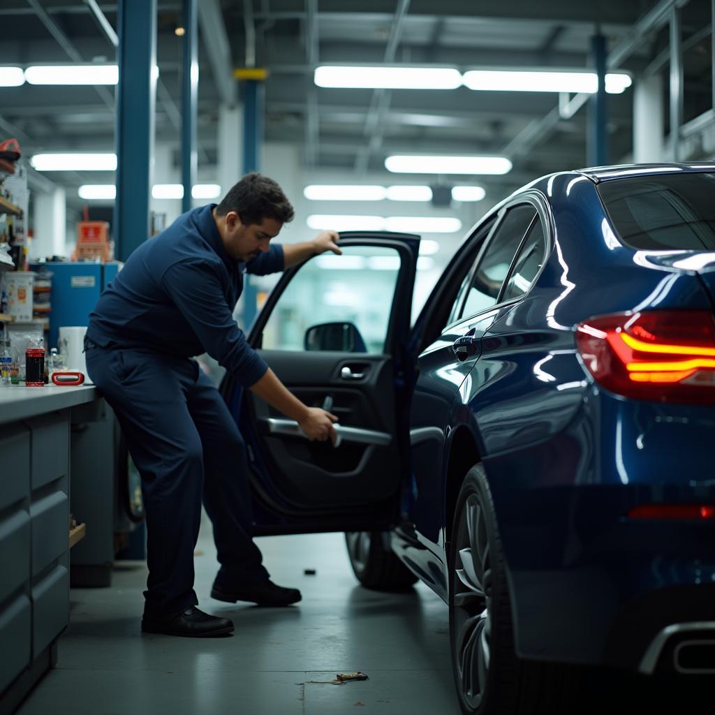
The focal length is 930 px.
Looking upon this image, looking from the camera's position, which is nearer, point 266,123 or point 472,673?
point 472,673

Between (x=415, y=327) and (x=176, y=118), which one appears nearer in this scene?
(x=415, y=327)

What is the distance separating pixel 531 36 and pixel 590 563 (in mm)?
11058

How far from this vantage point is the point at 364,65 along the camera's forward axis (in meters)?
9.74

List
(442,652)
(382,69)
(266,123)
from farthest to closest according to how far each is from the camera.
(266,123) → (382,69) → (442,652)

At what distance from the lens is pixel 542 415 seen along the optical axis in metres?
1.82

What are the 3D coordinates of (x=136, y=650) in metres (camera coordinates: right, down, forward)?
(-0.70, 0.93, 2.96)

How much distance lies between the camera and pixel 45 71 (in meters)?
6.69

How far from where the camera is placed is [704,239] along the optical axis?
1.99 meters

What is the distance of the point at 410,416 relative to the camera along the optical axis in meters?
3.19

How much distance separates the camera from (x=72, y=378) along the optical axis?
3.24 m

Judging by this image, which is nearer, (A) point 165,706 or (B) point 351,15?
(A) point 165,706

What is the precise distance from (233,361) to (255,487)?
0.66 m

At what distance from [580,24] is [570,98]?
2397mm

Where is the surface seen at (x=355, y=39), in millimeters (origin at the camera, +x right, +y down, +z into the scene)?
(-22, -4088, 11953)

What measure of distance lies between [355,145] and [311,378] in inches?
549

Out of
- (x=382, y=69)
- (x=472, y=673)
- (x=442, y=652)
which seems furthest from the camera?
(x=382, y=69)

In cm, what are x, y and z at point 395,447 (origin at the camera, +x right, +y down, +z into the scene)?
(14, 34, 353)

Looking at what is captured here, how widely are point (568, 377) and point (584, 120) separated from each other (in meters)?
13.7

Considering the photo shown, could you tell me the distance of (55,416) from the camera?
2654 mm

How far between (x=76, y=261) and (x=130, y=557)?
150 cm

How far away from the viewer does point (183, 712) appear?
7.75 ft

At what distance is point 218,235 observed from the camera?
3289 mm
